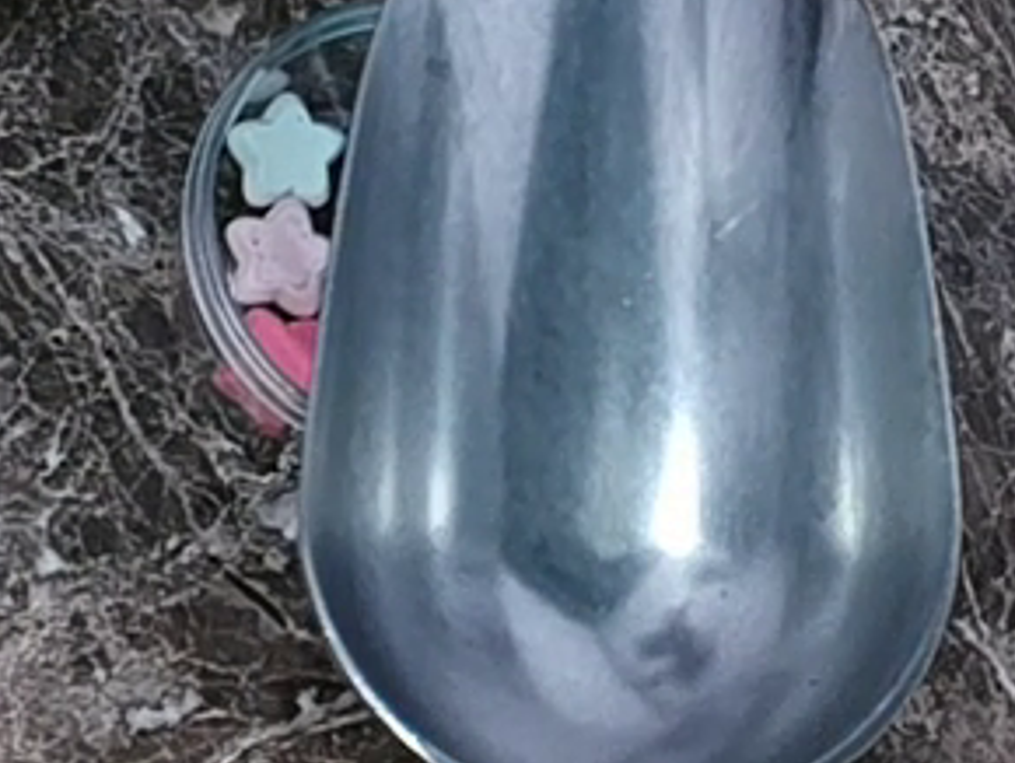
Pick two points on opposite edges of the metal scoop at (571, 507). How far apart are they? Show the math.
True size ~ 5.8 cm
Edges: (302, 507), (957, 507)
Size in the image = 957 - 302 = 655 px
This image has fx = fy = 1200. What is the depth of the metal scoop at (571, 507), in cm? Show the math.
Depth = focal length * true size / size in the image = 1200 * 5.8 / 655 = 10.6 cm
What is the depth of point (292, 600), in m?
0.236
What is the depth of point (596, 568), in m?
0.104
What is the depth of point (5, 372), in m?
0.217
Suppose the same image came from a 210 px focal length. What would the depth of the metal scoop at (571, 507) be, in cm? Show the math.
Depth = focal length * true size / size in the image = 210 * 5.8 / 655 = 1.9 cm
